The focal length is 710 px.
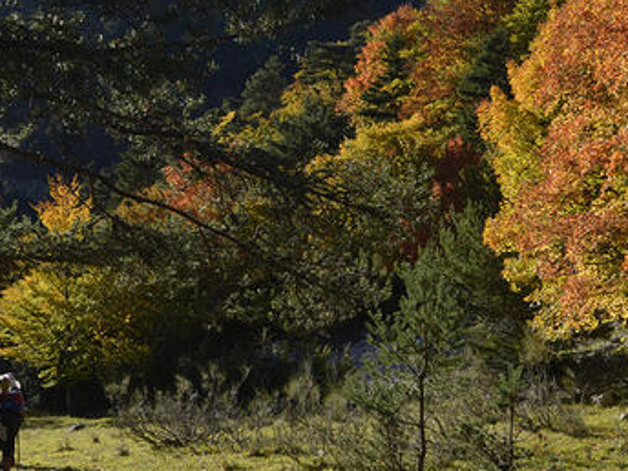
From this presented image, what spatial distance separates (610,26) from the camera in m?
10.8

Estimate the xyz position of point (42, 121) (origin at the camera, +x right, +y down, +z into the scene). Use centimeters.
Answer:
(-232, -98, 605)

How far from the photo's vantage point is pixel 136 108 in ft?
21.5

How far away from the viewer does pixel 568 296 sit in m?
11.0

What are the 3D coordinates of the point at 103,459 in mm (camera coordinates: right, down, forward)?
(-4192, 4439, 14170)

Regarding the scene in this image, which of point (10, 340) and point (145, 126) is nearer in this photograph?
point (145, 126)

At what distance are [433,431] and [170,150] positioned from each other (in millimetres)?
5900

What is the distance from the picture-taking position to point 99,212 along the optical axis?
7.01 meters

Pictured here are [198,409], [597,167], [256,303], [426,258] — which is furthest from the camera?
[256,303]

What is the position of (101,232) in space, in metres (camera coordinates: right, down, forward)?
(-2.16, -0.03, 7.21)

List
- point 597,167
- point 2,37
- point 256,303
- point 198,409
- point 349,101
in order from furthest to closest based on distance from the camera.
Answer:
point 349,101 > point 256,303 > point 198,409 > point 597,167 > point 2,37

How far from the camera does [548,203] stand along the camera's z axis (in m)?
12.0

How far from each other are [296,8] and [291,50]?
58.4 inches

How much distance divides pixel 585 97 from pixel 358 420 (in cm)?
655

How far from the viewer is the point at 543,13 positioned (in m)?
28.2

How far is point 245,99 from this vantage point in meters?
51.9

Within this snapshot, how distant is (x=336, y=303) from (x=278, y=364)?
14.6 metres

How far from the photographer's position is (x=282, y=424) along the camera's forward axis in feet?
46.5

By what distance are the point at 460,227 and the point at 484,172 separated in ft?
20.3

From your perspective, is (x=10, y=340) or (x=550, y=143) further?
(x=10, y=340)

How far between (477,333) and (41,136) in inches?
488

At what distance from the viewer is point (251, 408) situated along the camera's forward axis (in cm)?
1622

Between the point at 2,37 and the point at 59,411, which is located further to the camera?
the point at 59,411
